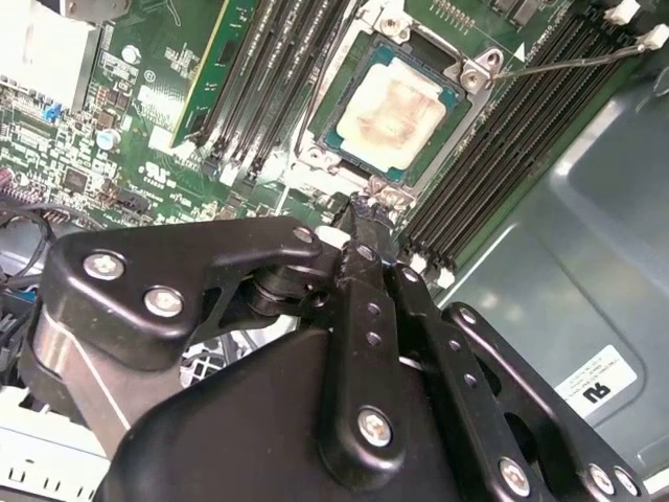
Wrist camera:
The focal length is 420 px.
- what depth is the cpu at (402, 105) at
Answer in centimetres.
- 19.8 cm.
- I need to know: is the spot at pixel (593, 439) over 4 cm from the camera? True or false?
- True.
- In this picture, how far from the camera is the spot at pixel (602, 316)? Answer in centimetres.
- 16.1 cm.
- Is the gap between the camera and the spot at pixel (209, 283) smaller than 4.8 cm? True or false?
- False.
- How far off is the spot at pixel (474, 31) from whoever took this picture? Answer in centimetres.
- 18.8 cm.
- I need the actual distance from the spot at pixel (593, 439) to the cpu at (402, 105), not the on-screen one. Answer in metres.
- 0.156 m.
